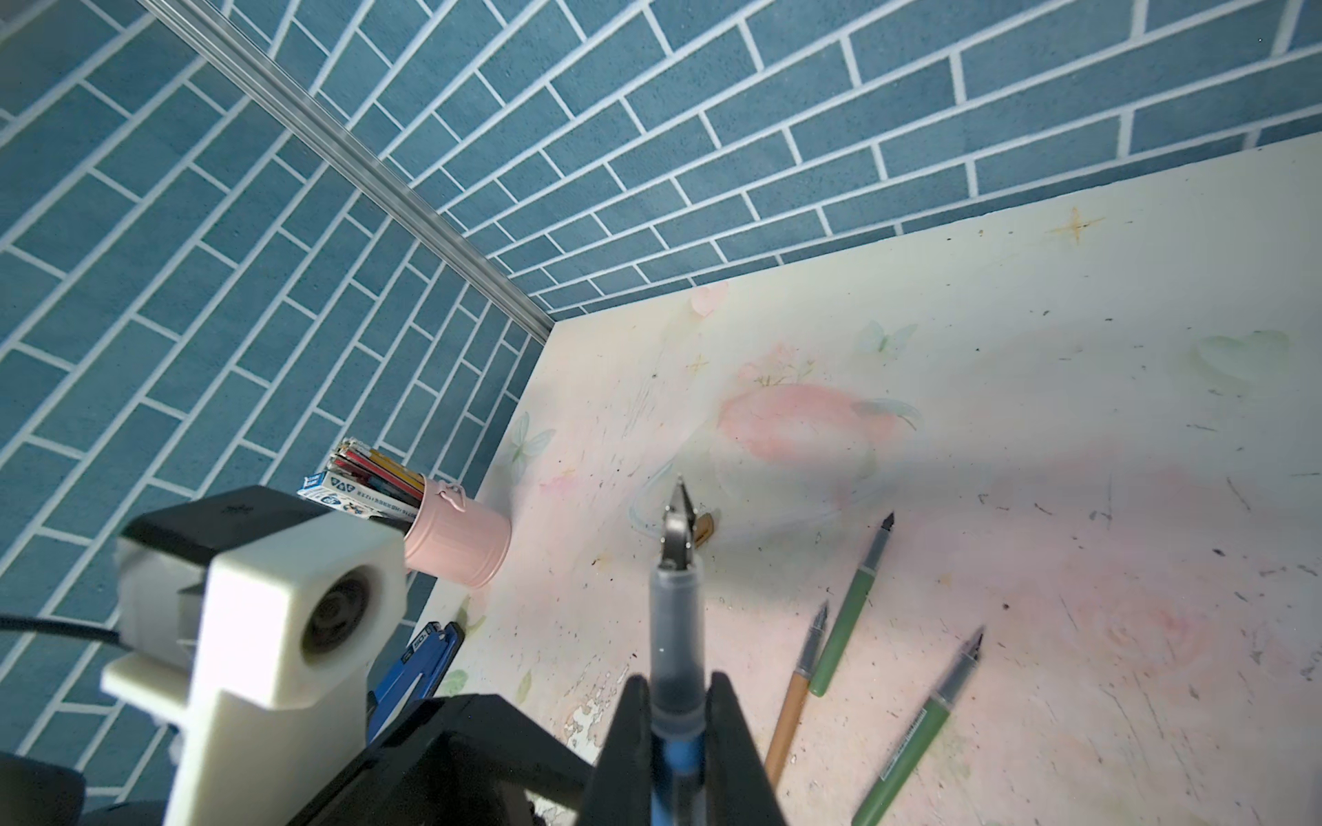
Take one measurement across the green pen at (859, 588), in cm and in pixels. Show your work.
True span ≈ 12.2 cm
Edges: (815, 694), (891, 513)
Span in the image = √((891 - 815)² + (694 - 513)²) = 196 px
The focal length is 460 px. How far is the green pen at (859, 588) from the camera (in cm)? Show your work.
Distance = focal length × true span / span in the image = 460 × 12.2 / 196 = 28.6 cm
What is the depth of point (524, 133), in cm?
48.5
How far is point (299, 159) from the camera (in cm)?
54.6
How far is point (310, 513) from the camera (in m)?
0.112
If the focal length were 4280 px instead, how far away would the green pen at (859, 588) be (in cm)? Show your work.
Distance = focal length × true span / span in the image = 4280 × 12.2 / 196 = 266.4 cm
